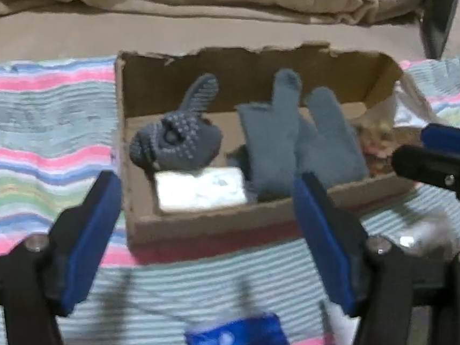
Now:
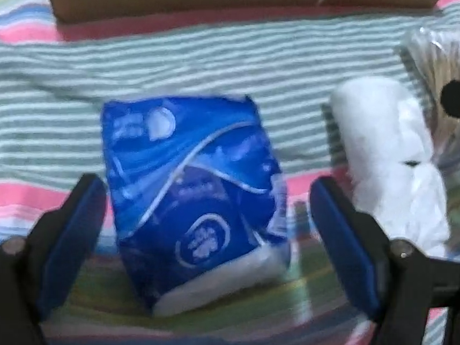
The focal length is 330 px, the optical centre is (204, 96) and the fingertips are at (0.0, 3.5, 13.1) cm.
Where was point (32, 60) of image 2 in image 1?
[117, 283]
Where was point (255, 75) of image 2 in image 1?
[277, 290]
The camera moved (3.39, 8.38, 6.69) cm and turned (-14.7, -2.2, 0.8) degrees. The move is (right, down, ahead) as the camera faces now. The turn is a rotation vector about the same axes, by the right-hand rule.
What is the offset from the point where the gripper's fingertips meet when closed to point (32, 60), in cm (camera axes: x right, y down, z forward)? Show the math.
Match in image 1: (117, 283)
Lens distortion: too large to triangulate
Depth ≈ 12.9 cm
Right of the camera ≈ -7.5 cm
Down from the camera ≈ -1.5 cm
From the fingertips = (right, down, depth) - fingertips = (-7.5, -1.5, 12.9) - (0.0, 3.5, 13.1) = (-7.5, -5.0, -0.2) cm
Is that point where the fingertips would close? no
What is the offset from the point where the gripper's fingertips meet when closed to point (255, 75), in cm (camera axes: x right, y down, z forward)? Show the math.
Match in image 1: (277, 290)
Lens distortion: too large to triangulate
Depth ≈ 14.3 cm
Right of the camera = (x - centre x) * depth / focal length = (255 - 204) * 14.3 / 330 = 2.2 cm
Down from the camera = (y - centre y) * depth / focal length = (75 - 96) * 14.3 / 330 = -0.9 cm
From the fingertips = (right, down, depth) - fingertips = (2.2, -0.9, 14.3) - (0.0, 3.5, 13.1) = (2.2, -4.4, 1.2) cm
Is that point where the fingertips would close? no
